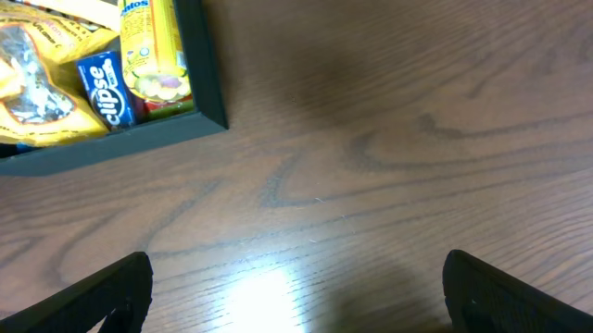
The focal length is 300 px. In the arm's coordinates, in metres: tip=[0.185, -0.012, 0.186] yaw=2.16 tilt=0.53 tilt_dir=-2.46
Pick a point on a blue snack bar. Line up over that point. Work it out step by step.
Blue snack bar: pixel (99, 66)
Where the gripper would land: (305, 220)
Gap right in the picture ≈ -0.173 m
Gap up in the picture ≈ 0.133 m
Picture right, in the arm's axes = (cos(yaw), sin(yaw)) = (cos(2.16), sin(2.16)) = (-0.556, 0.831)
Picture up, in the arm's axes = (-sin(yaw), cos(yaw)) = (-0.831, -0.556)
Move = gap right × picture right + gap up × picture up = -0.173 × (-0.556, 0.831) + 0.133 × (-0.831, -0.556) = (-0.014, -0.218) m
Target = tip + move = (0.185, -0.012) + (-0.014, -0.218) = (0.171, -0.230) m
Distance to move = √((-0.014)² + (-0.218)²) = 0.218 m
Lined up to begin with (within 0.02 m)? 0.218 ≥ 0.02, so no
